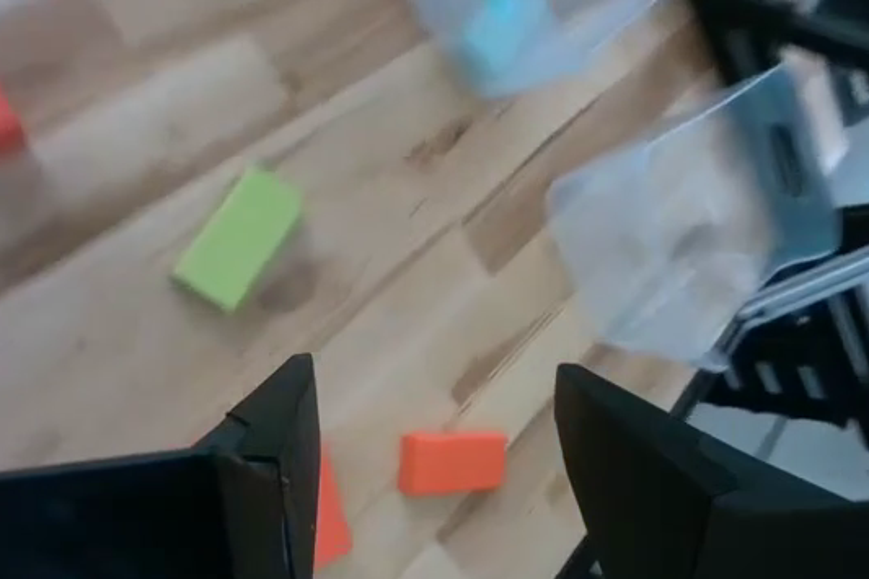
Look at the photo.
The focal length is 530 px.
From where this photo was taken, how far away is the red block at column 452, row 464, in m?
Depth: 0.279 meters.
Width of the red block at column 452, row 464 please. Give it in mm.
Somewhere near 30 millimeters.
